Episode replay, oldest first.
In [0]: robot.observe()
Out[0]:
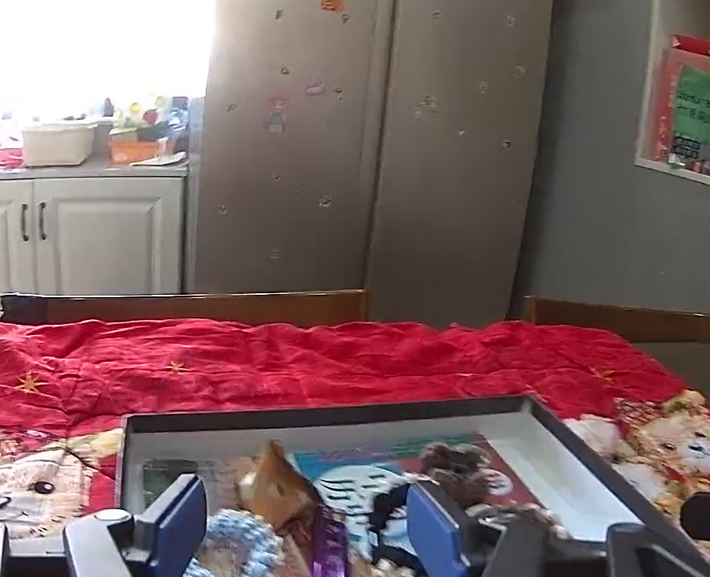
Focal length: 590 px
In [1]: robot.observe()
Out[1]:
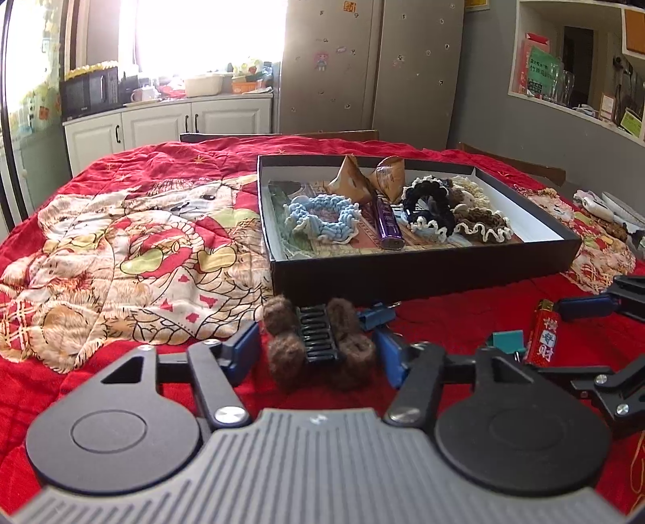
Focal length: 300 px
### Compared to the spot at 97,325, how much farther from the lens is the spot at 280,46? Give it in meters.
0.93 m

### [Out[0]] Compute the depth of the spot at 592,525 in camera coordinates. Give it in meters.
0.36 m

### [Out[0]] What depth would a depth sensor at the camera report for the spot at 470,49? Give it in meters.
1.44 m

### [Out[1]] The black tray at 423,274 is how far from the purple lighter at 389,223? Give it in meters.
0.08 m

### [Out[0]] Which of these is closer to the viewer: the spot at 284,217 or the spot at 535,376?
the spot at 535,376

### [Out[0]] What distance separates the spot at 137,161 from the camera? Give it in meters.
1.72 m

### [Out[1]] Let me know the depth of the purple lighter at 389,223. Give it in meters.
0.26 m

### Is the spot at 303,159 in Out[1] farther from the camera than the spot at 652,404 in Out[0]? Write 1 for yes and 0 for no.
0

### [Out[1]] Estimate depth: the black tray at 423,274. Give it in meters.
0.19 m

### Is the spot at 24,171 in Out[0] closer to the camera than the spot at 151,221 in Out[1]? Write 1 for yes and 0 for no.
0

